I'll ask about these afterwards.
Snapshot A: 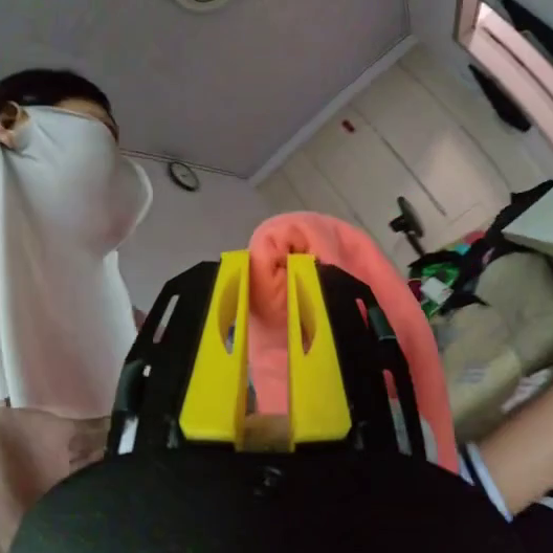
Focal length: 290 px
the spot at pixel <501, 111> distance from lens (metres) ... 2.33
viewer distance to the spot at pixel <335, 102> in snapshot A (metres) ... 3.49
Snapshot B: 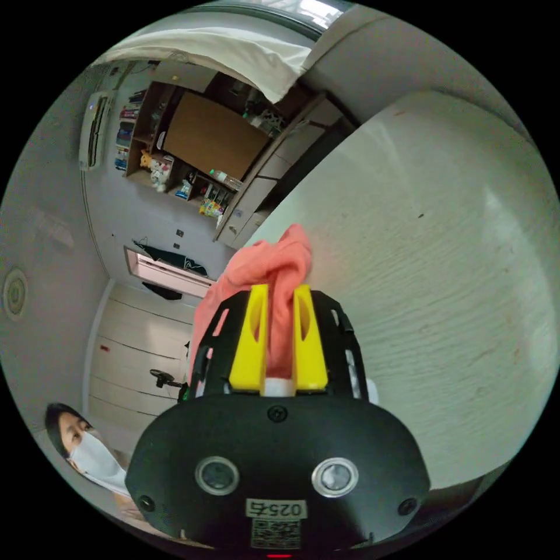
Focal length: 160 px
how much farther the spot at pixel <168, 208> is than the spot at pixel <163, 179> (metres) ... 0.51
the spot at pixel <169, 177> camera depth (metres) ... 1.08
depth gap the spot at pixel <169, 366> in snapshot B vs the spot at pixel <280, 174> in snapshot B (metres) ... 2.05
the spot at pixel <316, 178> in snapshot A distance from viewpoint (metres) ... 3.81
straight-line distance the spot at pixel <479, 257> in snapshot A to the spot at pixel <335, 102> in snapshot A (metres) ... 3.24
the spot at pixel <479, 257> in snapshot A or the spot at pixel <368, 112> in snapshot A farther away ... spot at pixel <368, 112> in snapshot A
